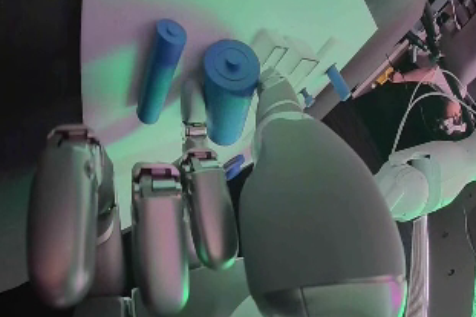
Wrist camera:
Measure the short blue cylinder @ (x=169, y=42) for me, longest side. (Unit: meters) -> That's around 0.048 metres.
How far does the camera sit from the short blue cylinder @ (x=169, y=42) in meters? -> I'd estimate 0.079 metres.
